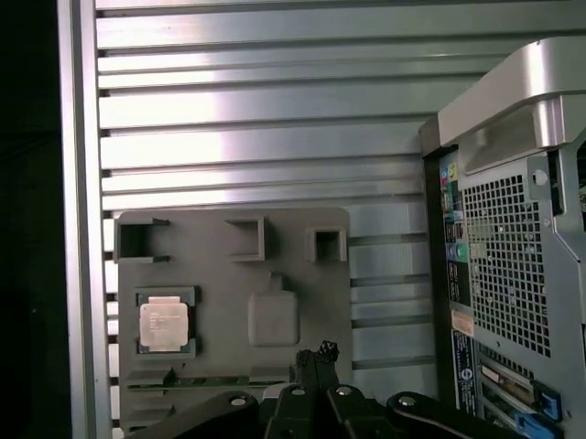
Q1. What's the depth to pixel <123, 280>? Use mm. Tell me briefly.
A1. Depth: 342 millimeters.

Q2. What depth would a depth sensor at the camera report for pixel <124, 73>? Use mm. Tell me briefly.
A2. It's roughly 355 millimeters from the lens.

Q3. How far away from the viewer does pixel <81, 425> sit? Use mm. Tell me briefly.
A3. The camera is 341 millimeters from pixel <81, 425>.

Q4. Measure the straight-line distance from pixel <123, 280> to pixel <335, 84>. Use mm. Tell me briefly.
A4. About 279 millimeters, straight-line.

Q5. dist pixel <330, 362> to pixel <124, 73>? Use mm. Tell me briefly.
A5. About 342 millimeters apart.

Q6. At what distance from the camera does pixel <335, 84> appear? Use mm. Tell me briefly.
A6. Roughly 357 millimeters.

